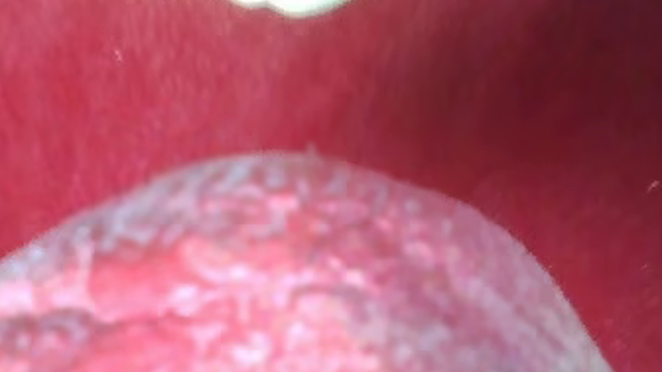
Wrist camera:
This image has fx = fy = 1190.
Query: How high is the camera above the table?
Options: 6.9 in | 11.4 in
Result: 11.4 in
